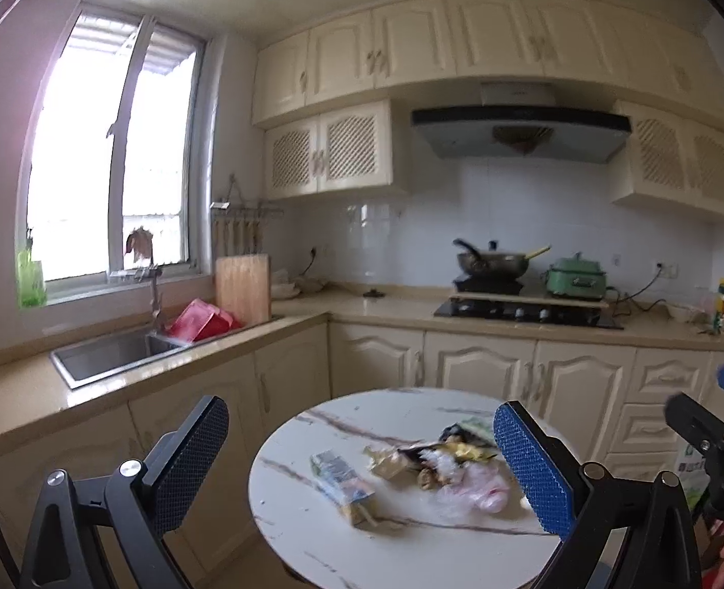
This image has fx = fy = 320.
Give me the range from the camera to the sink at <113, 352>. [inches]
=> approximately 35.3 inches
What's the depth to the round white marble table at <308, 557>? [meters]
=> approximately 0.299 meters
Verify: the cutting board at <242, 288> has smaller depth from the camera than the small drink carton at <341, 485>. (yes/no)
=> no
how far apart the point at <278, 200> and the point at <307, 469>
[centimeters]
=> approximately 149.4 centimeters
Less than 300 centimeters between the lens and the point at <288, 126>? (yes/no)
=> yes
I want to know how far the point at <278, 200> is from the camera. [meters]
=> approximately 1.687 meters
